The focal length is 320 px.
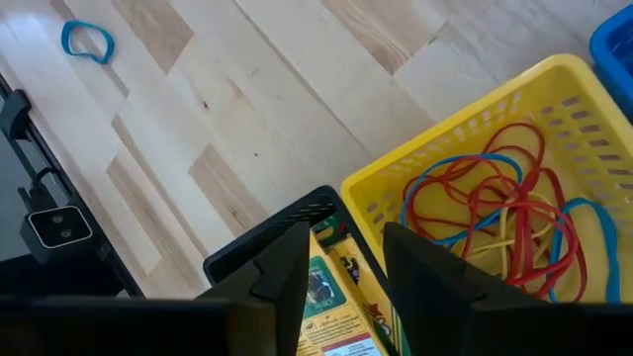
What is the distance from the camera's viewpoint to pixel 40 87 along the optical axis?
0.356m

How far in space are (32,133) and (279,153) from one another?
33.3 centimetres

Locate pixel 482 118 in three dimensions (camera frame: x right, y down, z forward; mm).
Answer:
(78, -29, 151)

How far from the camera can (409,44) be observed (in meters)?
0.195

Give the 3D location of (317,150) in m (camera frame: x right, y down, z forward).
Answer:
(0.001, -0.020, 0.229)

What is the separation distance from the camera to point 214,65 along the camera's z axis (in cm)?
25.7

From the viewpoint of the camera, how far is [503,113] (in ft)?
0.538

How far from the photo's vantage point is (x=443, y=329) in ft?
0.215

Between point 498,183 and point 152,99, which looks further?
point 152,99

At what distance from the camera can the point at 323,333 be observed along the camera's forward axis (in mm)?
201

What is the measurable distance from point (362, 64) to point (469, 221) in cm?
11.8

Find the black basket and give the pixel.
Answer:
(267, 237)

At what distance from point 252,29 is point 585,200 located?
9.26 inches

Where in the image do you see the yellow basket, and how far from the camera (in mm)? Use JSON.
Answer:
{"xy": [455, 129], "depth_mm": 148}

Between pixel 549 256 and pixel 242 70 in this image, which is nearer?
pixel 549 256

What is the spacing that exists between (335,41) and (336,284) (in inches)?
6.19

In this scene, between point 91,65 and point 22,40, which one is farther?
point 22,40

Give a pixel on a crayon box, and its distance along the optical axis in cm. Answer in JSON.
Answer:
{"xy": [340, 296], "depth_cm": 19.4}

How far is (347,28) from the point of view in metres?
0.210

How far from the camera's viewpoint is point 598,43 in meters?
0.118
